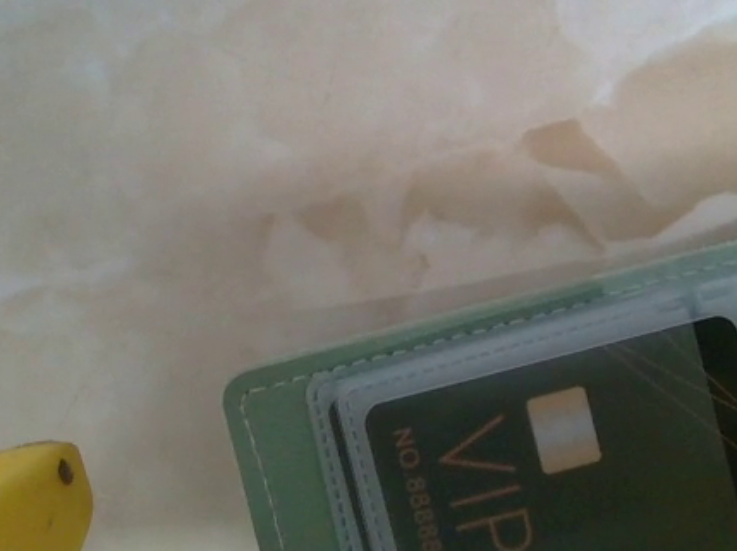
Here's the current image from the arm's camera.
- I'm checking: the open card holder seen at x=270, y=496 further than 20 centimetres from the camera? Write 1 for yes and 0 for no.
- 0
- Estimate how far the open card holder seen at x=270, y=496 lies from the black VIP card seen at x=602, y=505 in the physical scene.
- 4.4 centimetres
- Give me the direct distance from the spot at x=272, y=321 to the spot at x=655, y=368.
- 5.7 centimetres
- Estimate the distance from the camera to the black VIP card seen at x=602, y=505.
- 9.0 centimetres
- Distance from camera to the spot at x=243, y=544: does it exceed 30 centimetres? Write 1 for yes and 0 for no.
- 0
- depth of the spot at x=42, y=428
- 11.5 centimetres
